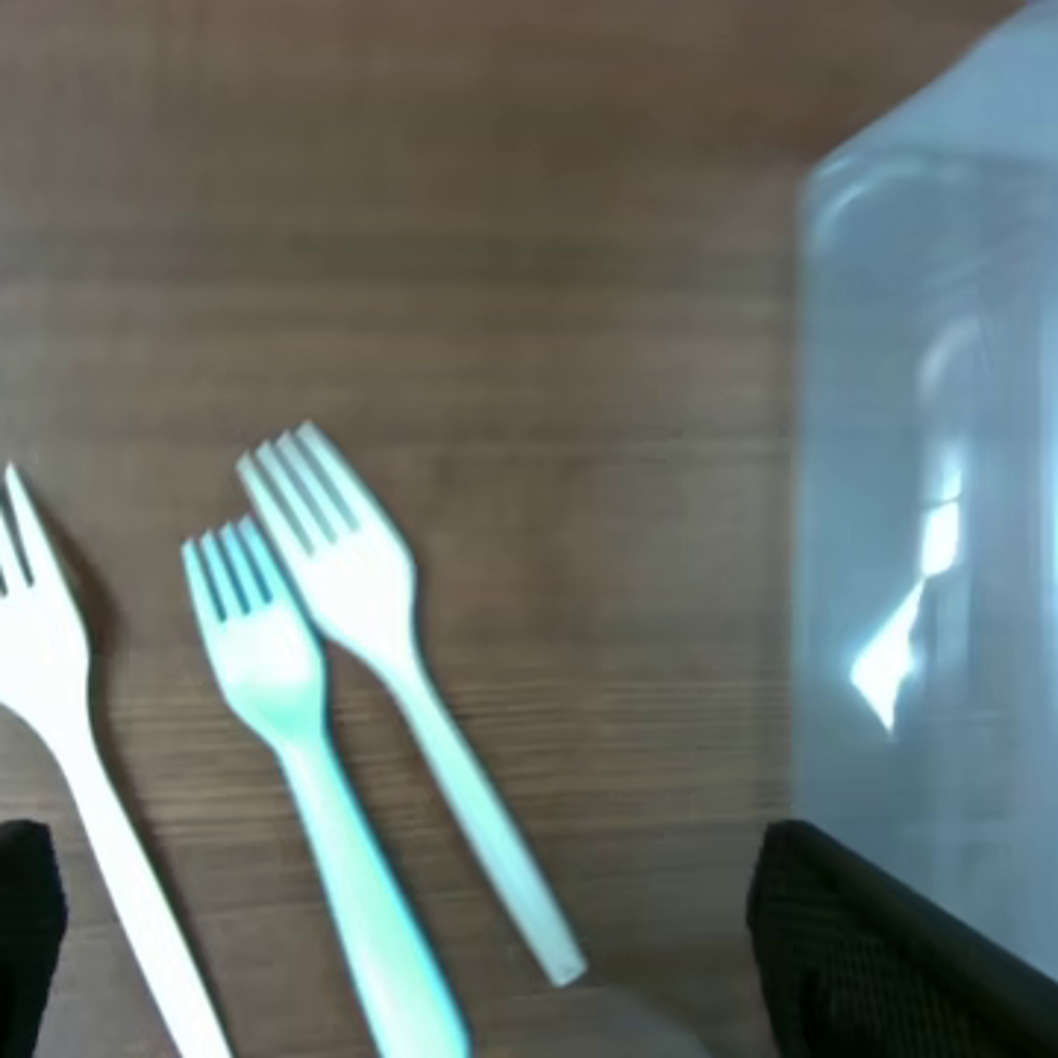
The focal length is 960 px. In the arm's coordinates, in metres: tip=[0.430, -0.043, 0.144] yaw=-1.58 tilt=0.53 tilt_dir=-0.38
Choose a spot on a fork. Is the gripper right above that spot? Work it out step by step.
Fork: at (318, 512)
Where the gripper would land: (291, 682)
Gap right in the picture ~ 0.007 m
Gap up in the picture ~ 0.044 m
Picture right, in the arm's axes = (cos(yaw), sin(yaw)) = (cos(-1.58), sin(-1.58)) = (-0.009, -1.000)
Picture up, in the arm's axes = (-sin(yaw), cos(yaw)) = (1.000, -0.009)
Move = gap right * picture right + gap up * picture up = 0.007 * (-0.009, -1.000) + 0.044 * (1.000, -0.009) = (0.044, -0.007) m
Goal = tip + move = (0.430, -0.043) + (0.044, -0.007) = (0.474, -0.050) m
Length of the move = sqrt(0.044**2 + (-0.007)**2) = 0.045 m
Lined up (within 0.02 m)? 0.045 >= 0.02, so no
